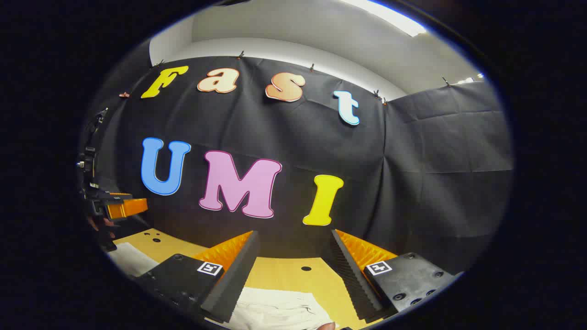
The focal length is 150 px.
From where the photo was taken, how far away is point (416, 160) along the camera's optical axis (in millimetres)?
683

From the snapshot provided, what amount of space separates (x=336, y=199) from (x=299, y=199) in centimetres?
20.8

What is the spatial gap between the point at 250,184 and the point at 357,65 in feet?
5.95

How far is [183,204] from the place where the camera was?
51.7 centimetres

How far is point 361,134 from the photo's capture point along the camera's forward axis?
860 mm

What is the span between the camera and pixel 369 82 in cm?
118.8

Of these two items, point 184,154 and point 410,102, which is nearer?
point 184,154

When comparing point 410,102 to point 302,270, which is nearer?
point 302,270

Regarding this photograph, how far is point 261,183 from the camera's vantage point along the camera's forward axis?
0.61 metres

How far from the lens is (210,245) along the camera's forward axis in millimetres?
575

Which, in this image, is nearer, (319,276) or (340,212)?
(319,276)

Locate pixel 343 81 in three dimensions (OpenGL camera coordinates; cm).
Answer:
(39.4, 80.2, -94.1)

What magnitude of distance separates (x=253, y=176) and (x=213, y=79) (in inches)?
25.97

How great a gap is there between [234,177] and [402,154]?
3.304 feet

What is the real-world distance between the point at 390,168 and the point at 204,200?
1.09m

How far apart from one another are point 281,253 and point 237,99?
3.105 feet

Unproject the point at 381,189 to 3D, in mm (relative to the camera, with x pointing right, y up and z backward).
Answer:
(568, -156, -827)

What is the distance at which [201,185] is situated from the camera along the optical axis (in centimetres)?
54.5

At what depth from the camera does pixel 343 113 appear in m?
0.82

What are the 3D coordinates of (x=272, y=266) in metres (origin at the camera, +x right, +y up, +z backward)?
(-0.115, -0.571, -0.597)

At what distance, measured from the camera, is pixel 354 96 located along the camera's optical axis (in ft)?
3.04
